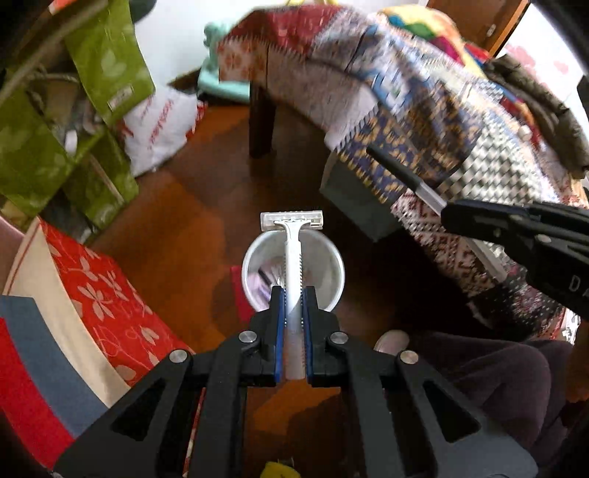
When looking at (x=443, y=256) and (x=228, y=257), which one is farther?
(x=228, y=257)

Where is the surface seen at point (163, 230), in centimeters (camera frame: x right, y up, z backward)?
(-37.2, 1.8, -56.3)

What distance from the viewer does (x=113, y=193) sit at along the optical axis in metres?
0.481

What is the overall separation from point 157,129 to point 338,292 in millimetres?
667

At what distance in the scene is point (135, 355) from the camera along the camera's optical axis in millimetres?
242

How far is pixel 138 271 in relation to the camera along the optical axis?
51.1cm

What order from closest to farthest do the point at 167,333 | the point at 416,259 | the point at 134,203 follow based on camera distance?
the point at 167,333, the point at 134,203, the point at 416,259

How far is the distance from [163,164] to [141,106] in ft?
0.717

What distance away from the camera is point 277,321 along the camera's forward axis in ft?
0.288

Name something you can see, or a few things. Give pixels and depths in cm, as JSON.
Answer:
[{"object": "dark wooden floor", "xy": [206, 206], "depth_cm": 60.9}, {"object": "pen", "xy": [401, 173], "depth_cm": 12.9}, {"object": "white disposable razor", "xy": [293, 250], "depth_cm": 13.3}, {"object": "patterned quilt", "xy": [423, 121], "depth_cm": 26.2}, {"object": "white cup", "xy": [331, 272], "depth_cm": 43.3}]

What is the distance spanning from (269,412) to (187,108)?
36.38 inches

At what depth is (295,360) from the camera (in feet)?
0.345

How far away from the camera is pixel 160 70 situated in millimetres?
603

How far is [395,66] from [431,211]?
0.755 ft

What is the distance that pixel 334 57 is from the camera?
26.4cm

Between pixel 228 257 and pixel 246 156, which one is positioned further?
pixel 246 156

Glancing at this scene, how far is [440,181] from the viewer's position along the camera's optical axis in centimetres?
28.1

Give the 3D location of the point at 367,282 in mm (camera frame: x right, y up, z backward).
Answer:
(204, -129, -606)
